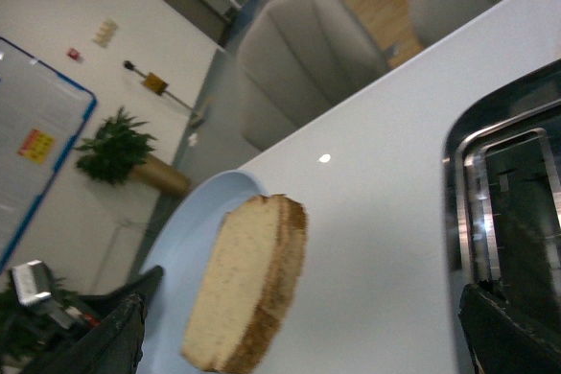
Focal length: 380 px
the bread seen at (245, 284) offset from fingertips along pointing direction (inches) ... 2.8
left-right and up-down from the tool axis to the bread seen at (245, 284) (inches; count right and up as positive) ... (-0.5, -2.3)
